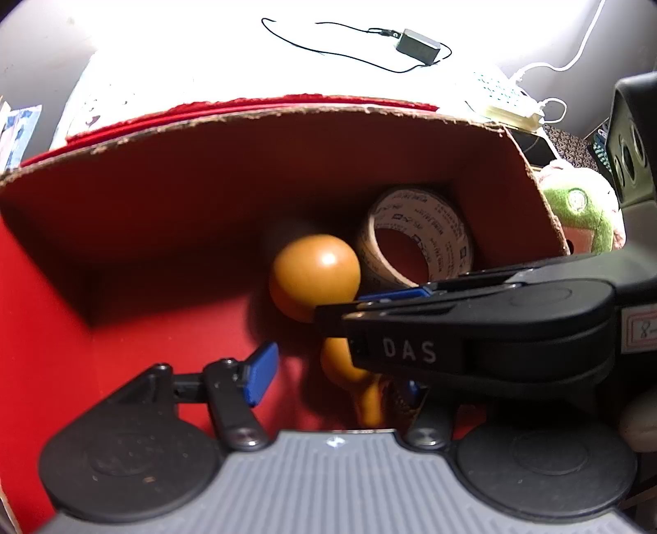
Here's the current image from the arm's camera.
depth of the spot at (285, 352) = 20.2 cm
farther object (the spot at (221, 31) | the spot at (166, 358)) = the spot at (221, 31)
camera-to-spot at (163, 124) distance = 10.0 cm
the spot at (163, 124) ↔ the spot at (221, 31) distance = 37.4 cm
